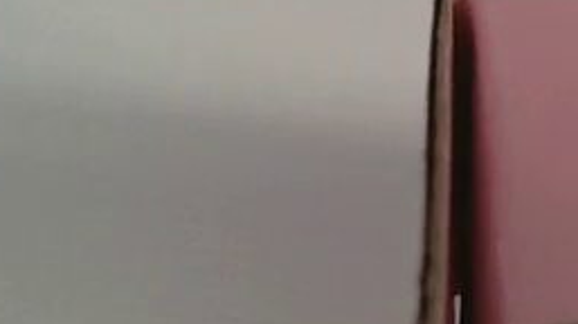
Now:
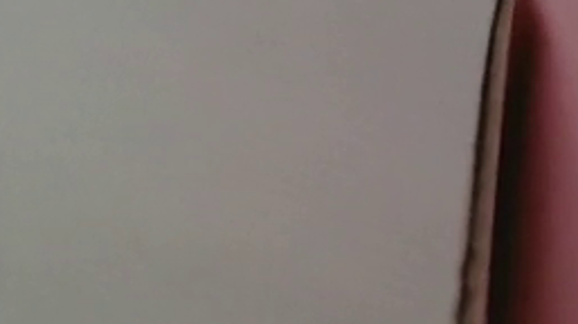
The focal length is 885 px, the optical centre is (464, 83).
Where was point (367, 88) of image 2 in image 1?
[195, 231]
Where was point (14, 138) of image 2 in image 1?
out of view
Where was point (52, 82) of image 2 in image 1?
out of view
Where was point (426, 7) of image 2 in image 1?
[230, 144]
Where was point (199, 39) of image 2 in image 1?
[12, 229]
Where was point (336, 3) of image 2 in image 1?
[143, 162]
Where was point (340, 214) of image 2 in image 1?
out of view
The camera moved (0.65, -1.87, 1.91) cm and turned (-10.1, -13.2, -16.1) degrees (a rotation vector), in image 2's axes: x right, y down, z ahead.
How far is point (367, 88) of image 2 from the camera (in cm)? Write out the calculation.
Match in image 1: (195, 231)
Lens distortion: small
Without the rotation = (195, 231) rotated by (10.1, 13.2, 16.1) degrees = (399, 24)
Disparity in y = 24 - 88 = -64 px
Pixels from centre = 24 - 83 = -59 px
Depth = (focal length * move down - pixels from centre * move ahead) / disparity = (885 * (-1.87) - (-59) * 1.91) / (-64) = (-1654.95 - (-112.69)) / (-64) = -1542.26 / (-64) = 24.1 cm
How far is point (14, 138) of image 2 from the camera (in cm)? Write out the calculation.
Match in image 1: out of view, so can't triangulate
Estimated depth ~ 20.3 cm
